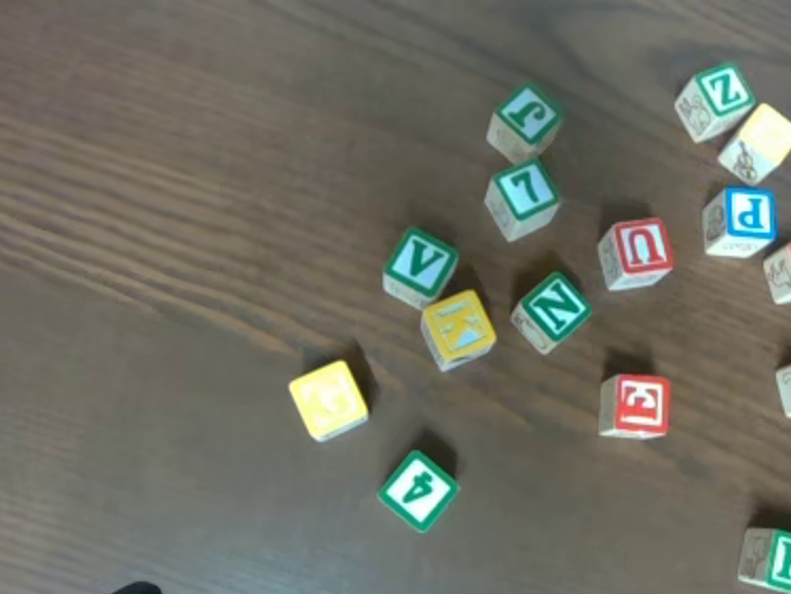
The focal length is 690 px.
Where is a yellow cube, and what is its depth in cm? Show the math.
Location: (328, 398)
Endpoints: (315, 370), (343, 431)
Size in the image = √((343 - 315)² + (431 - 370)²) = 67 px
True size ≈ 3.4 cm
Depth = focal length · true size / size in the image = 690 · 3.4 / 67 = 35.0 cm
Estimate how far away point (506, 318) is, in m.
0.39
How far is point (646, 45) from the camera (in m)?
0.44
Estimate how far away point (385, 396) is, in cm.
37.4
